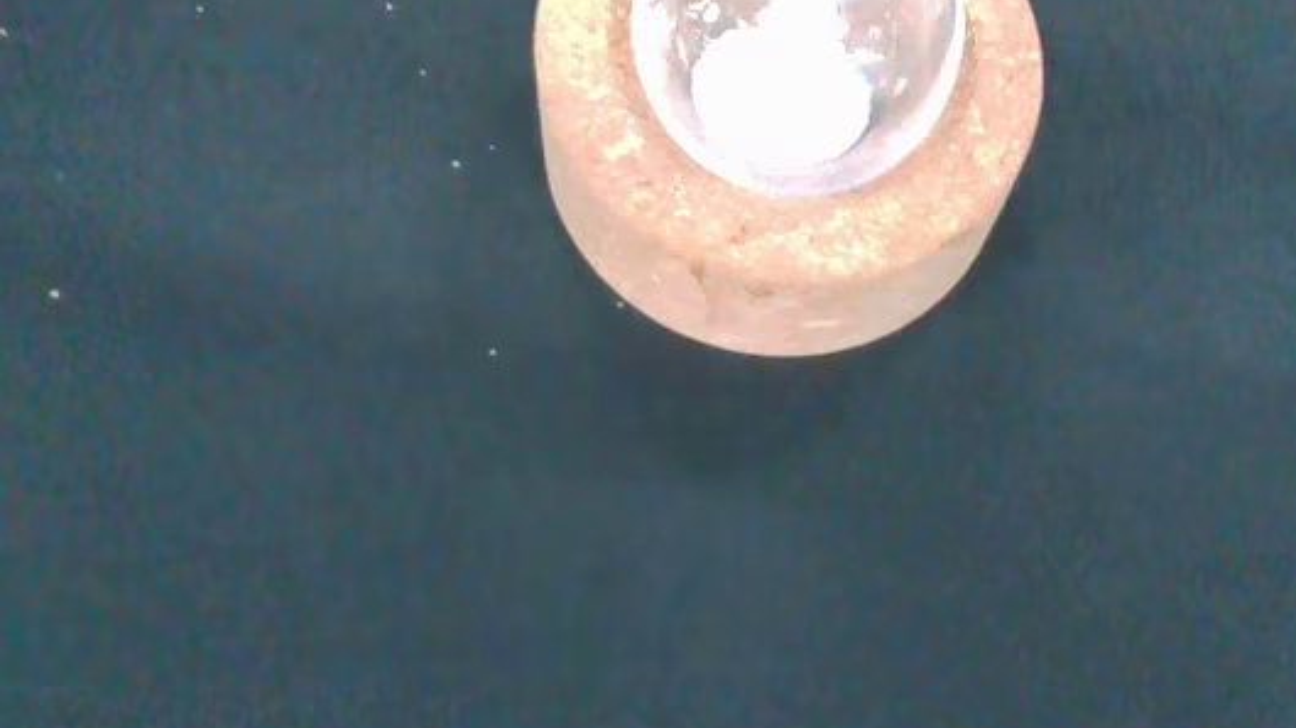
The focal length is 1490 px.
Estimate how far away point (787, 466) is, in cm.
24.1
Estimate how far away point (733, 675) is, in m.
0.23
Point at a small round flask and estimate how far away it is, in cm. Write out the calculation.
Pixel: (797, 25)
Edges: (633, 50), (961, 50)
Span in pixels = 961 - 633 = 328 px
Actual span ~ 4.9 cm
Distance = focal length * actual span / span in pixels = 1490 * 4.9 / 328 = 22.3 cm
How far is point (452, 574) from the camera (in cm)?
22.9
